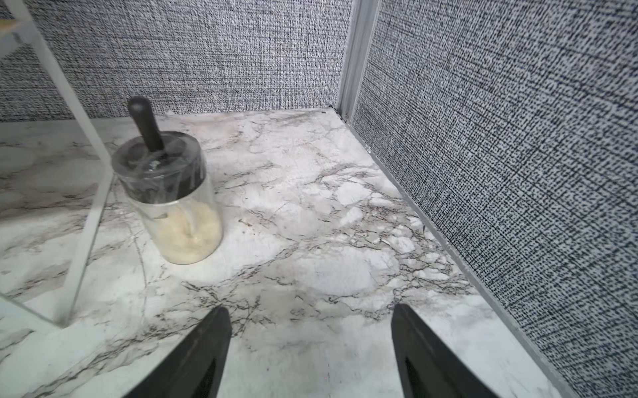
- Measure how far the black lid near [165, 188] sits above or below the gripper's centerline in the wrist view. Measure in inches.
- Up: 0.6 inches
- What distance separates the black lid near [165, 188] from the camera?
1: 6.6 inches
2: 4.7 inches
3: 2.4 inches
4: 3.3 inches
- 1
- Left/right offset of the black lid near [165, 188] with respect to the end effector?
1: left: 4.4 inches
2: right: 4.4 inches
- 1
